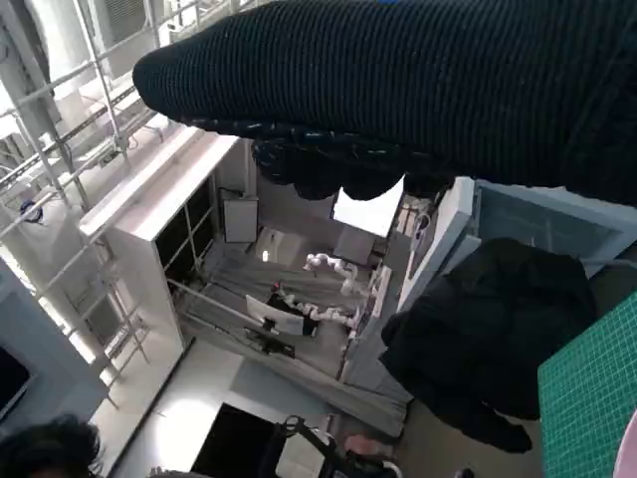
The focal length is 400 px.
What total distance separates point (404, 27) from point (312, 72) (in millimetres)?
16

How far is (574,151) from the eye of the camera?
58mm

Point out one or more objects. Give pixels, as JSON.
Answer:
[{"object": "bowl", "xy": [631, 460]}]

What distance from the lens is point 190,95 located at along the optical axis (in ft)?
0.253

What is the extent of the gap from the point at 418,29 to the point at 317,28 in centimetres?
1.7

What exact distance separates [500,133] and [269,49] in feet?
0.133

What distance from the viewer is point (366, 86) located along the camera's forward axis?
0.213 ft

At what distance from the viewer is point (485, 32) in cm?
5.8

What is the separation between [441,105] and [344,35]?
19 mm

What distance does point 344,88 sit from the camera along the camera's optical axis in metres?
0.066

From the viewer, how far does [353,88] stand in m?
0.065

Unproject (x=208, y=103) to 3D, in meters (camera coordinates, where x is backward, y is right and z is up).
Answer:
(-0.077, -0.021, 0.026)

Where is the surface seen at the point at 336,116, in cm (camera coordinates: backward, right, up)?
(-6.8, 0.3, 2.1)

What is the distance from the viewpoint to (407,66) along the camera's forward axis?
0.062 m

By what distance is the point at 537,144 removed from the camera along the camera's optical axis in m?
0.060
